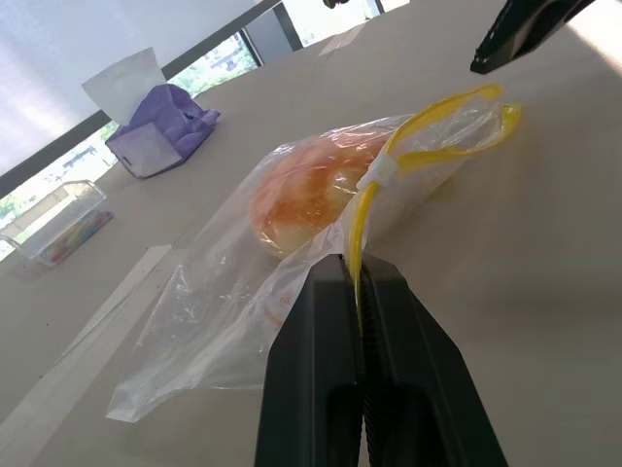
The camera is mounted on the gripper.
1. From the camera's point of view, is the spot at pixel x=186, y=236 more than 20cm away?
Yep
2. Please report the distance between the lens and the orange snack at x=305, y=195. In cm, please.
Depth: 19cm.
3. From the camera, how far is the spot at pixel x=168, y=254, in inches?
Roughly 11in from the viewpoint.
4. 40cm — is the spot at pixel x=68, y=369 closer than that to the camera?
Yep
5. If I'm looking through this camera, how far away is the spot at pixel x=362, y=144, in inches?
Around 8in.
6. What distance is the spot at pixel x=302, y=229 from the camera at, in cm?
I'd estimate 19cm.
